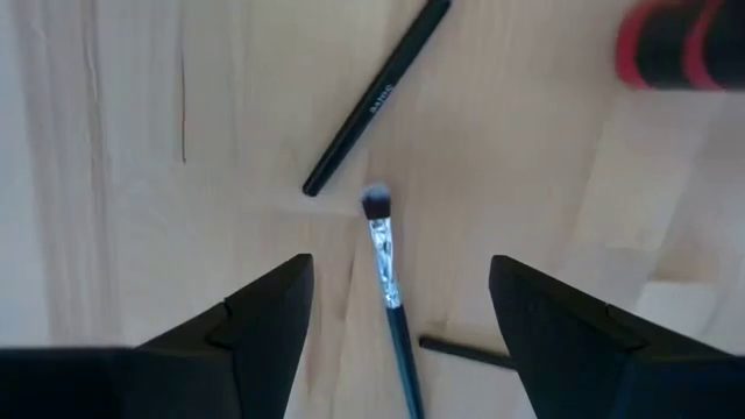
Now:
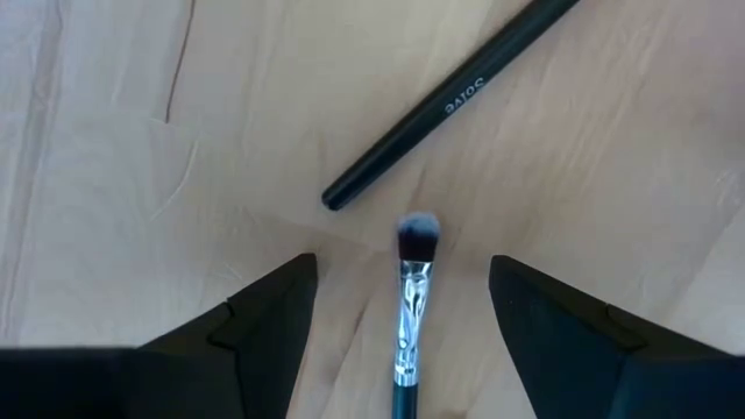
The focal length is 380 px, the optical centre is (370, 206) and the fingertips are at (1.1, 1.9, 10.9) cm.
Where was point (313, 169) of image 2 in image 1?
[291, 169]
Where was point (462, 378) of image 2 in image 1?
[435, 293]
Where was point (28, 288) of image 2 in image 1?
[119, 294]
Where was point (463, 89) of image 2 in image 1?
[379, 94]
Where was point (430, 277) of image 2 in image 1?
[391, 227]
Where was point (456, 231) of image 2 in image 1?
[403, 188]
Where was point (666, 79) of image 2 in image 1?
[525, 48]
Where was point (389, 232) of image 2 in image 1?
[355, 203]
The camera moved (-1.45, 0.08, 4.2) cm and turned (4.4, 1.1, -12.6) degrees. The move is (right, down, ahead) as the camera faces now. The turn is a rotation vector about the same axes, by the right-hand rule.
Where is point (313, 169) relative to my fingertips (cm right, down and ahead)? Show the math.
In image 1: (291, 169)
Lens distortion: small
With the camera's turn undone = (291, 169) rotated by (-4.4, -1.1, 12.6) degrees = (291, 181)
Parallax in x = 291 - 313 = -22 px
Pixels from centre = 291 - 370 = -79 px
Depth = (focal length * move right - pixels from centre * move ahead) / parallax = (380 * (-1.45) - (-79) * 4.2) / (-22) = (-551 - (-331.8)) / (-22) = -219.2 / (-22) = 10.0 cm
Right of the camera = (x - centre x) * depth / focal length = (313 - 370) * 10.0 / 380 = -1.5 cm
Down from the camera = (y - centre y) * depth / focal length = (169 - 206) * 10.0 / 380 = -1.0 cm
Offset = (right, down, depth) - fingertips = (-1.5, -1.0, 10.0) - (1.1, 1.9, 10.9) = (-2.6, -2.9, -0.9) cm
Is that point where the fingertips would close? no
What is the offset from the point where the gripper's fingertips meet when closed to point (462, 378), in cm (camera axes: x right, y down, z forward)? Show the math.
In image 1: (435, 293)
Lens distortion: small
With the camera's turn undone = (435, 293) rotated by (-4.4, -1.1, 12.6) degrees = (405, 335)
Parallax in x = 405 - 462 = -57 px
Pixels from centre = 405 - 370 = 35 px
Depth = (focal length * move right - pixels from centre * move ahead) / parallax = (380 * (-1.45) - 35 * 4.2) / (-57) = (-551 - 147) / (-57) = -698 / (-57) = 12.2 cm
Right of the camera = (x - centre x) * depth / focal length = (462 - 370) * 12.2 / 380 = 3.0 cm
Down from the camera = (y - centre y) * depth / focal length = (378 - 206) * 12.2 / 380 = 5.5 cm
Offset = (right, down, depth) - fingertips = (3.0, 5.5, 12.2) - (1.1, 1.9, 10.9) = (1.9, 3.6, 1.3) cm
Is that point where the fingertips would close? no
